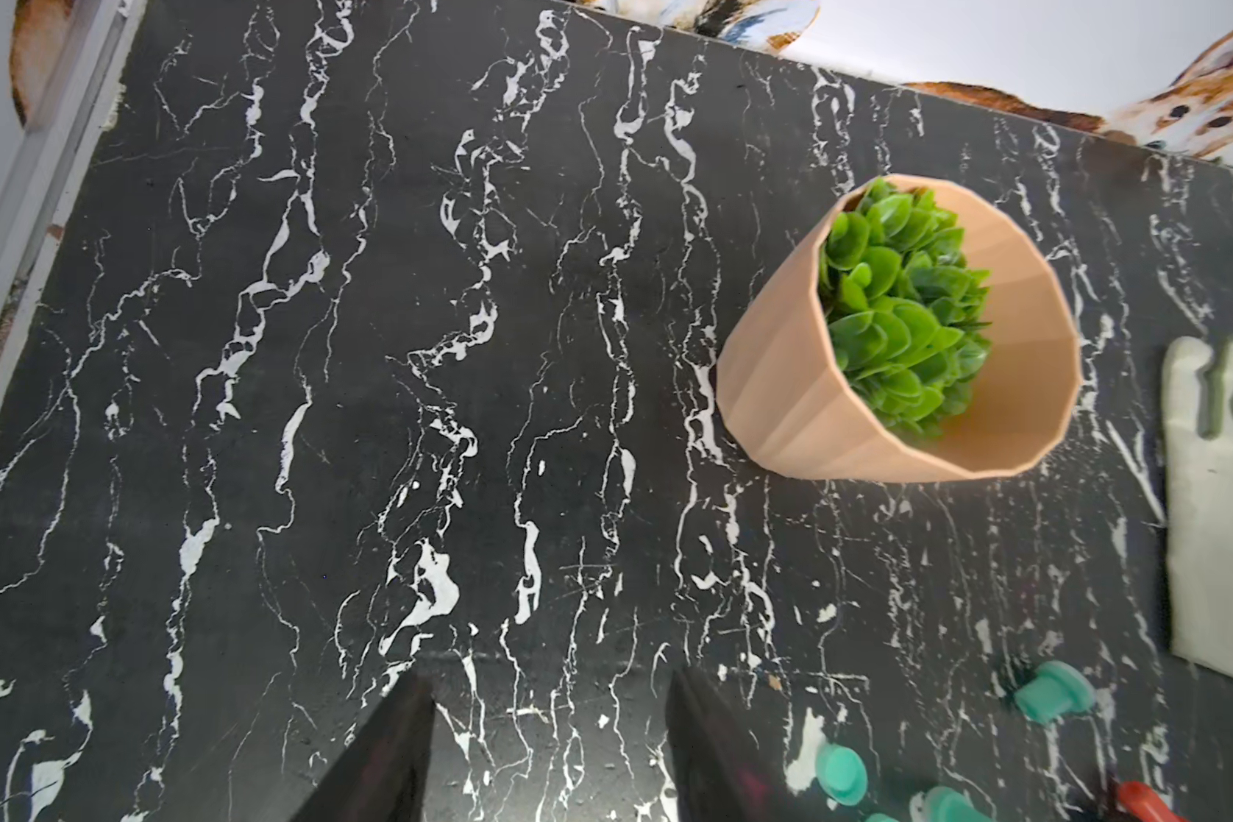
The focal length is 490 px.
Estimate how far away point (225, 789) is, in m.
0.233
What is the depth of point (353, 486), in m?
0.273
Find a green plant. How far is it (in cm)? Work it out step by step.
Location: (902, 289)
Opposite edges: (877, 178), (940, 433)
Size in pixels = √((940 − 877)² + (433 − 178)²) = 263 px
Actual size ≈ 11.3 cm
Depth = focal length × actual size ÷ size in pixels = 490 × 11.3 ÷ 263 = 21.1 cm
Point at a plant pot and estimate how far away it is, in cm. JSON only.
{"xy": [799, 418], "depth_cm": 23.2}
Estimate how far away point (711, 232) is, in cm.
35.1
